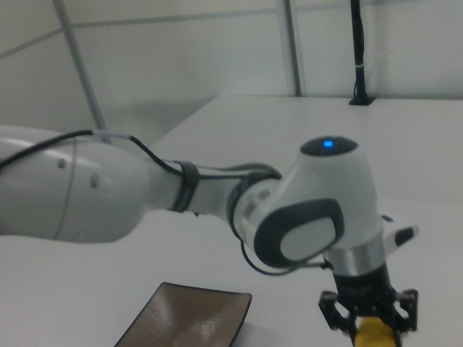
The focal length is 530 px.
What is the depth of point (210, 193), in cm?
68.7
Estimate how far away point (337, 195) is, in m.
0.623
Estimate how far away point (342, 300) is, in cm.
76.4
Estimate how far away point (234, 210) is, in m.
0.666
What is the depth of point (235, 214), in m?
0.663
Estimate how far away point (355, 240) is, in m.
0.660
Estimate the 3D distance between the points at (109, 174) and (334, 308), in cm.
42.0
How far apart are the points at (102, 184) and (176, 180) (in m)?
0.158
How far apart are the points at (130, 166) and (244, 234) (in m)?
0.172
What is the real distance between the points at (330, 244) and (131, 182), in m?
0.246
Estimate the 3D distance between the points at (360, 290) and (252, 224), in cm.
19.2
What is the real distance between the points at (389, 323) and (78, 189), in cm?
47.7
